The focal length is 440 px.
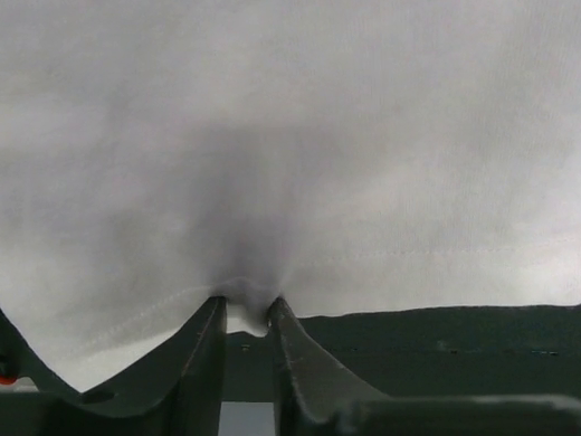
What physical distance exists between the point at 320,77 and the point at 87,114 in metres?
0.054

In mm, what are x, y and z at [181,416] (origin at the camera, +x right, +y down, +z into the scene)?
(-16, 29, 62)

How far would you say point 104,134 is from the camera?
104 mm

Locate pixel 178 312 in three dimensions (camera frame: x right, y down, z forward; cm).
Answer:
(-3.7, 3.1, 14.2)

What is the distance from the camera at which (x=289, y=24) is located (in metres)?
0.090

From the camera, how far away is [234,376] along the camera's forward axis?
0.177 meters

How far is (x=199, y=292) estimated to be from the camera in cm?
13.8

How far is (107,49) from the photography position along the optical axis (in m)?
0.091

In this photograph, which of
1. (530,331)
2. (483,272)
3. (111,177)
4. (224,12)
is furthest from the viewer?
(530,331)

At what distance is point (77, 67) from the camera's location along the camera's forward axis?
0.304 ft

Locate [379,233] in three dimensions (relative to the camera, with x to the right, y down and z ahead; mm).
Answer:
(25, 4, 125)

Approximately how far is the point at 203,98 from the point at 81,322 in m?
0.094

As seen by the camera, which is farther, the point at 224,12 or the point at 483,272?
the point at 483,272

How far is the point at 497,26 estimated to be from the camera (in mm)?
93

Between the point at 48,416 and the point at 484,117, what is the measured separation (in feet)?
0.350

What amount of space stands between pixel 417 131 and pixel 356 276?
48mm

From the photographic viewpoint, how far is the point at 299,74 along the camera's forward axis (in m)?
0.097

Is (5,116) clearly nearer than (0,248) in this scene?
Yes

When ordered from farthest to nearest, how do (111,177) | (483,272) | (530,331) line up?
(530,331)
(483,272)
(111,177)

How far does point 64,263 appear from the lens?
12.5 centimetres

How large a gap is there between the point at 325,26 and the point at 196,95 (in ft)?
0.105

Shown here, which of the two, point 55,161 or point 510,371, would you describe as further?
point 510,371

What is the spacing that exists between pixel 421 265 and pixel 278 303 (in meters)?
0.045
